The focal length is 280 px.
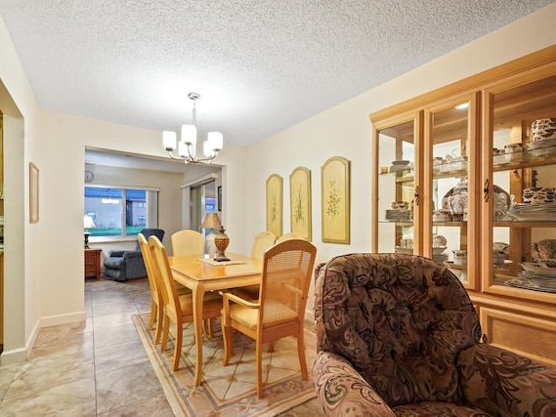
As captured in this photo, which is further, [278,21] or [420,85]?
[420,85]

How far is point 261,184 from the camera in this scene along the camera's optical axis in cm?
441

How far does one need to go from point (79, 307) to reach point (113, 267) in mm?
2289

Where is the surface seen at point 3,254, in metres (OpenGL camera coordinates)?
(-2.33, -0.39, -2.28)

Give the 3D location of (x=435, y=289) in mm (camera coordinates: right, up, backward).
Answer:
(757, -392, -1378)

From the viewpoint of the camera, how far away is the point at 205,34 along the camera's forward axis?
6.07 feet

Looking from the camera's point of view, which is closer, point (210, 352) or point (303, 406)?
point (303, 406)

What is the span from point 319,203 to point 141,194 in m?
5.52

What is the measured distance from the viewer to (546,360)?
142 cm

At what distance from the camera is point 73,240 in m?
3.25

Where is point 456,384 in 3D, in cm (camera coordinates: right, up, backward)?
(75, -74, -120)

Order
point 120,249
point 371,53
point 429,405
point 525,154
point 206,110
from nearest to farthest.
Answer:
point 429,405, point 525,154, point 371,53, point 206,110, point 120,249

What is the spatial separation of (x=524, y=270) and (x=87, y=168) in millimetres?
7266

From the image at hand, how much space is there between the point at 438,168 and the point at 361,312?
1.23m

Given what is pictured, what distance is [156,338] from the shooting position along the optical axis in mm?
2611

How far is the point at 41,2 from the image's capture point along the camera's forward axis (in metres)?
1.56

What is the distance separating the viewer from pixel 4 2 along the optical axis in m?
1.55

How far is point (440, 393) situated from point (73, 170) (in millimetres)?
3937

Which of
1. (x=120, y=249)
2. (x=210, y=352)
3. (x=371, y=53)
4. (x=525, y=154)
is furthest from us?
(x=120, y=249)

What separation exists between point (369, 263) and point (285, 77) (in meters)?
1.81

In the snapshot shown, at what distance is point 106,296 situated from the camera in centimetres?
432

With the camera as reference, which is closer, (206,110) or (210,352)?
(210,352)

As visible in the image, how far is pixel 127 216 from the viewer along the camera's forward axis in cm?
687
